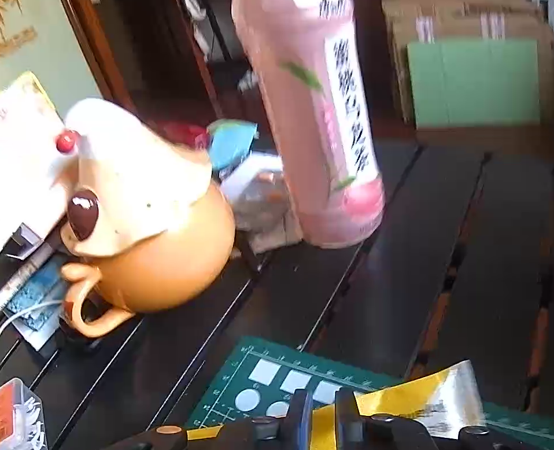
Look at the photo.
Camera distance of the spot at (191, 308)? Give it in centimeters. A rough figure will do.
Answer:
28cm
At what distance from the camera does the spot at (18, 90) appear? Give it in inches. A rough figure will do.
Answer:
10in
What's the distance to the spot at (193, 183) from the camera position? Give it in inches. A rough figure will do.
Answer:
10in
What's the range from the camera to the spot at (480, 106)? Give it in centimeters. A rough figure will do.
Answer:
131cm
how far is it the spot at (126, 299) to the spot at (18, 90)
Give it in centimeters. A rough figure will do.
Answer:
17cm
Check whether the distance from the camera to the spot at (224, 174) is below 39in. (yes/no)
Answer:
yes
